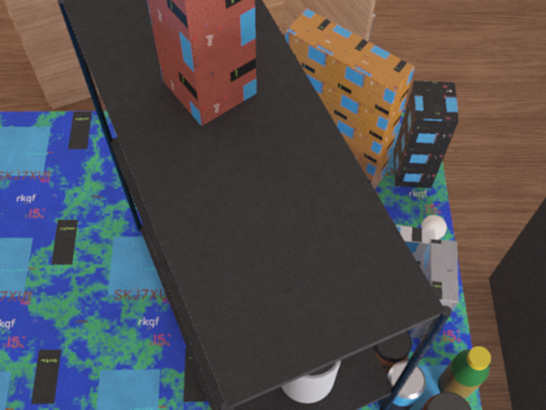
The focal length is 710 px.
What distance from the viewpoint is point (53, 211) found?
1.267m

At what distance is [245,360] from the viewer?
581mm

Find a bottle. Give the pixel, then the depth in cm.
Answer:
(465,372), 100.9 cm

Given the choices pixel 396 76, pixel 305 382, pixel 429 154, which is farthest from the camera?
pixel 429 154

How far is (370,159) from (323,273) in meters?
0.593

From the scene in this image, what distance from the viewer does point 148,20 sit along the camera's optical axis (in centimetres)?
75.9

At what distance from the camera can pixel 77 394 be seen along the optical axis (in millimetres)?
1111

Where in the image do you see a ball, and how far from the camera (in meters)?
[435, 225], 1.214 meters

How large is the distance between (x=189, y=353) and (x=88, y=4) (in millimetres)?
588

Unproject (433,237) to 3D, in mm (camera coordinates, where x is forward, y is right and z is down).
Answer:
(1154, 261, 54)

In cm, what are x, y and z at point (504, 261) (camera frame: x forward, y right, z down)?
(202.8, 66.2, 16.1)

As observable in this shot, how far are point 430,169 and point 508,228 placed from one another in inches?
44.42

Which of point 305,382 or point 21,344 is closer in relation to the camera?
point 305,382

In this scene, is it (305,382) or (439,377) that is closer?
(305,382)

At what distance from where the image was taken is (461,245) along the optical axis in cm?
222.8

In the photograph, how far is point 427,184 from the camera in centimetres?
128.6

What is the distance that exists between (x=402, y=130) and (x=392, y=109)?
18.1cm

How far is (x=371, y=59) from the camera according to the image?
3.415 ft

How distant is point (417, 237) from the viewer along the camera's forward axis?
1154mm

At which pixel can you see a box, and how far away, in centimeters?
[353, 86], 106.5 centimeters
